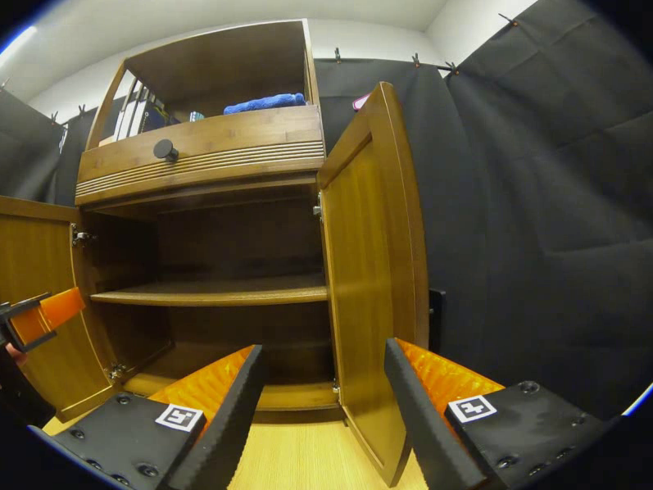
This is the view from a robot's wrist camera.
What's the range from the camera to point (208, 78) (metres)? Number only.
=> 0.720
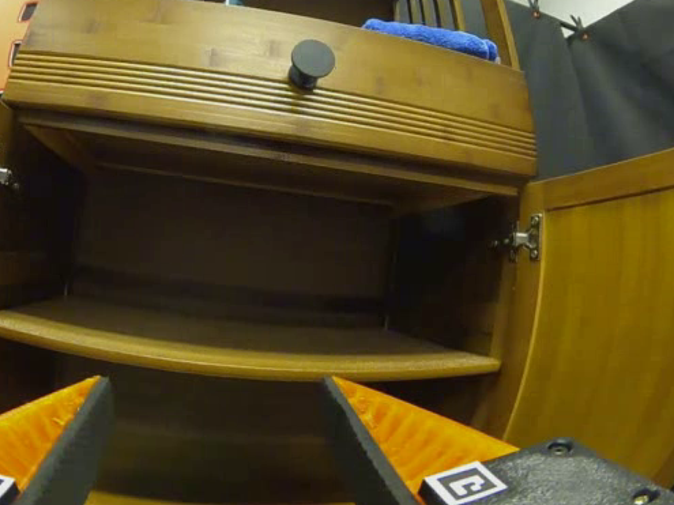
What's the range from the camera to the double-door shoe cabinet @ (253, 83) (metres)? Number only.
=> 0.351
